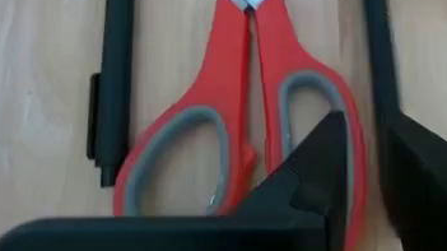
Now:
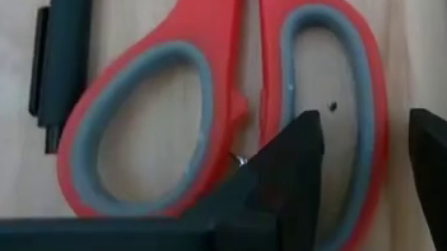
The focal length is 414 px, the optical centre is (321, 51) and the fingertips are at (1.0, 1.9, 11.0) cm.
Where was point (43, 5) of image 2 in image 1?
[95, 72]
